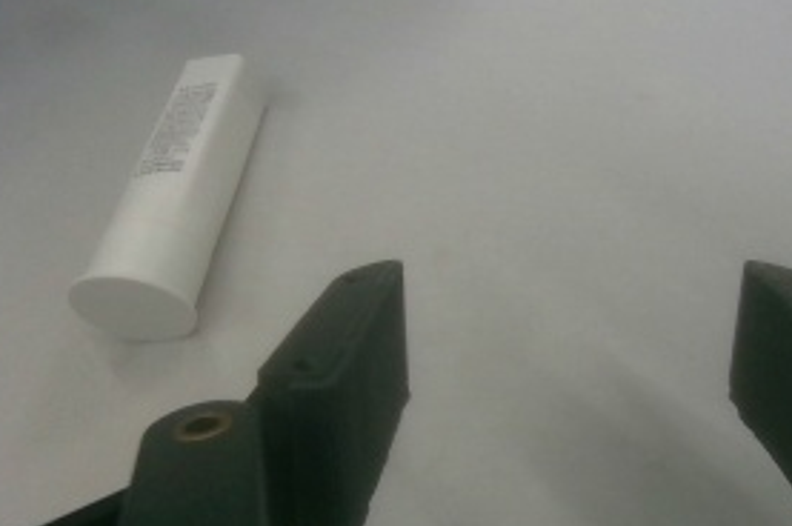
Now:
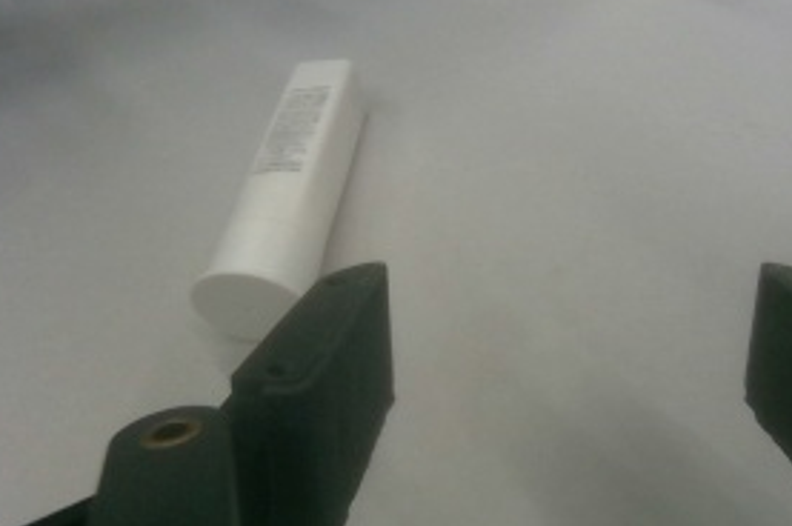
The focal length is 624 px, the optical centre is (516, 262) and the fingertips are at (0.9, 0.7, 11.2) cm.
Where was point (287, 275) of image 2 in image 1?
[168, 278]
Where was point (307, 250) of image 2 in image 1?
[189, 251]
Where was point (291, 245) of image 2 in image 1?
[172, 247]
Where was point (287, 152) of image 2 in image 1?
[171, 152]
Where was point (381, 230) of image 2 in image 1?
[275, 226]
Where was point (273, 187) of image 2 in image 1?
[155, 188]
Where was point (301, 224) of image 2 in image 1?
[182, 225]
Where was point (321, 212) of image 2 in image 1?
[209, 212]
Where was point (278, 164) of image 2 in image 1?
[161, 164]
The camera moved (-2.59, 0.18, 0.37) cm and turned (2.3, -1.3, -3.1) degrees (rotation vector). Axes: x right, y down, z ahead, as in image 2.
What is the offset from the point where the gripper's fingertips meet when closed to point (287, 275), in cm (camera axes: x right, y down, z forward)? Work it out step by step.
In image 1: (168, 278)
Lens distortion: small
Corrected for the turn = (168, 278) rotated by (-2.3, 1.3, 3.1) degrees = (185, 284)
Parallax in x = 185 - 287 = -102 px
Pixels from centre = 185 - 516 = -331 px
Depth = (focal length * move right - pixels from centre * move ahead) / parallax = (624 * (-2.59) - (-331) * 0.37) / (-102) = (-1616.16 - (-122.47)) / (-102) = -1493.69 / (-102) = 14.6 cm
Right of the camera = (x - centre x) * depth / focal length = (287 - 516) * 14.6 / 624 = -5.4 cm
Down from the camera = (y - centre y) * depth / focal length = (275 - 262) * 14.6 / 624 = 0.3 cm
Offset = (right, down, depth) - fingertips = (-5.4, 0.3, 14.6) - (0.9, 0.7, 11.2) = (-6.3, -0.4, 3.4) cm
Between the fingers? no
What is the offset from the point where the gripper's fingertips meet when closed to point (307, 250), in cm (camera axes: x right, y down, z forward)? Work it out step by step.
In image 1: (189, 251)
Lens distortion: small
Corrected for the turn = (189, 251) rotated by (-2.3, 1.3, 3.1) degrees = (207, 259)
Parallax in x = 207 - 307 = -100 px
Pixels from centre = 207 - 516 = -309 px
Depth = (focal length * move right - pixels from centre * move ahead) / parallax = (624 * (-2.59) - (-309) * 0.37) / (-100) = (-1616.16 - (-114.33)) / (-100) = -1501.83 / (-100) = 15.0 cm
Right of the camera = (x - centre x) * depth / focal length = (307 - 516) * 15.0 / 624 = -5.0 cm
Down from the camera = (y - centre y) * depth / focal length = (250 - 262) * 15.0 / 624 = -0.3 cm
Offset = (right, down, depth) - fingertips = (-5.0, -0.3, 15.0) - (0.9, 0.7, 11.2) = (-5.9, -1.0, 3.8) cm
Between the fingers? no
